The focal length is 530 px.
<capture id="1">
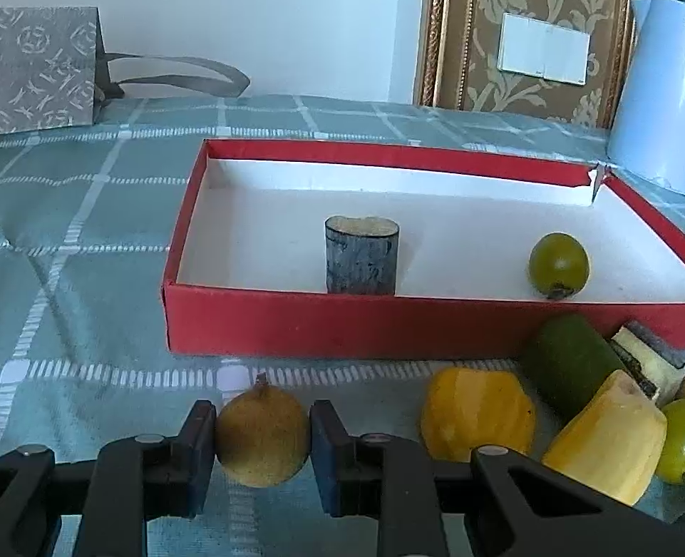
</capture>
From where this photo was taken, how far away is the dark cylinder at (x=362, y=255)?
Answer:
Depth: 24.1 centimeters.
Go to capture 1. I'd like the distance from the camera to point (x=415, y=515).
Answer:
7.5 centimeters, roughly.
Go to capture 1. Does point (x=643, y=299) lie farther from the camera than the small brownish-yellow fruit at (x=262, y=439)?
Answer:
yes
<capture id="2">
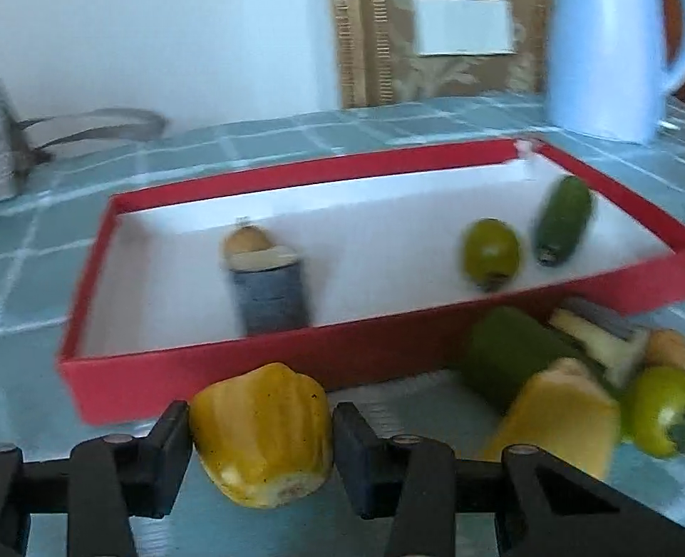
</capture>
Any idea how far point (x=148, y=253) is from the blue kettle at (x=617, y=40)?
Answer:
Somewhere around 53.7 centimeters.
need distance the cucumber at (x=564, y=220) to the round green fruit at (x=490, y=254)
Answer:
approx 6.3 centimeters
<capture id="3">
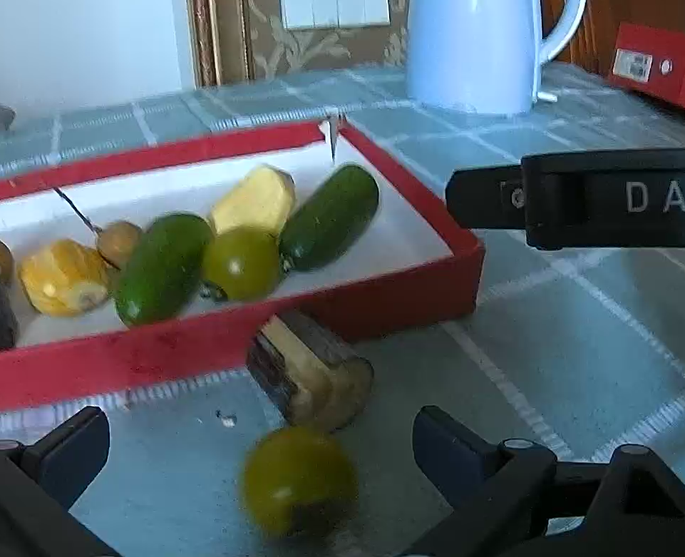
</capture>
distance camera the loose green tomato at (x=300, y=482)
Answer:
I'd say 13.6 centimeters.
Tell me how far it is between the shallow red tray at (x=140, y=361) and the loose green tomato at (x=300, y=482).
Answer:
approx 8.5 centimeters
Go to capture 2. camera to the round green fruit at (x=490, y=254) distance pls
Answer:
25.9 centimeters or so.
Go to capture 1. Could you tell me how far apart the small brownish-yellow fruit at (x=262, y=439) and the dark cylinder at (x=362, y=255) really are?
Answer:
Just about 12.5 centimeters.
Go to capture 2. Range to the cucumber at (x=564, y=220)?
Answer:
28.6 centimeters, roughly.
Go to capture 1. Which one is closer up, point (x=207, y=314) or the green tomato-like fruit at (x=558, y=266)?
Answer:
Point (x=207, y=314) is nearer.
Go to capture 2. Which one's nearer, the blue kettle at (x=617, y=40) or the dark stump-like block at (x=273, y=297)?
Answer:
Pretty sure it's the dark stump-like block.
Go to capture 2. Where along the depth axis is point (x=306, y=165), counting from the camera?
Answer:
Roughly 35.9 centimeters.
